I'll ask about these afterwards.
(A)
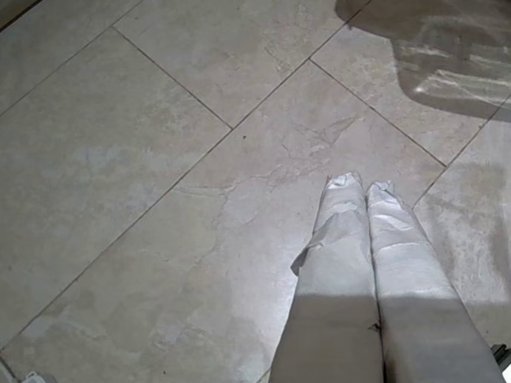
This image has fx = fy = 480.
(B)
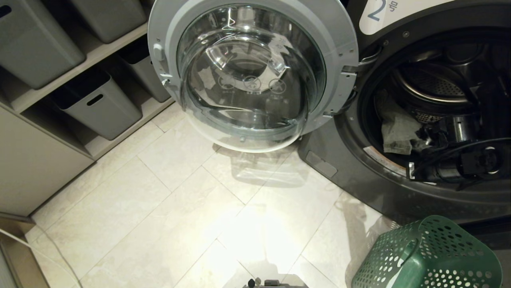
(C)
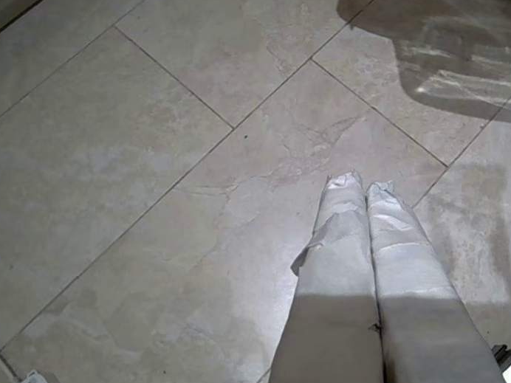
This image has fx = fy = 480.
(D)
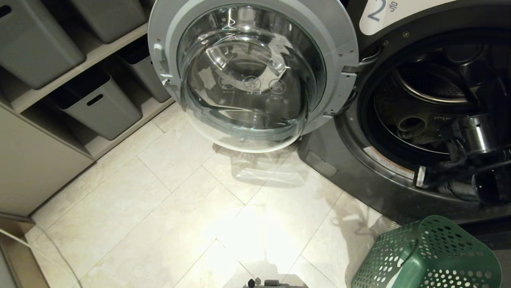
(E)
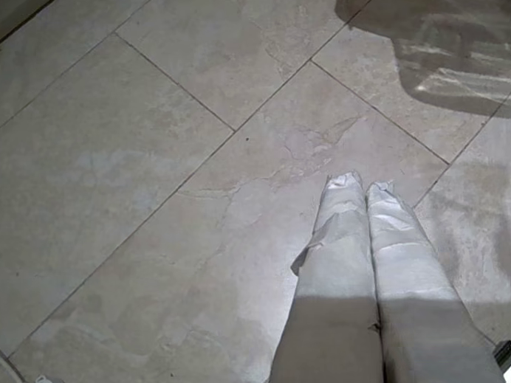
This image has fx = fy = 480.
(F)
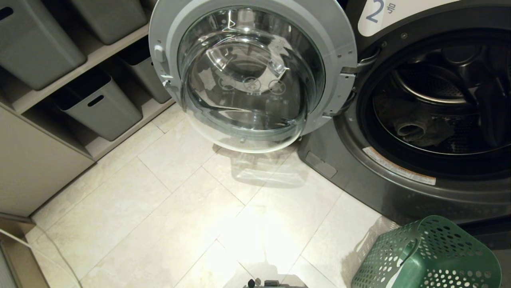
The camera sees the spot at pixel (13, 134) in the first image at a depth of 0.921 m.
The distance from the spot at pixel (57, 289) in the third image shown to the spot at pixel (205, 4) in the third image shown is 0.605 m.
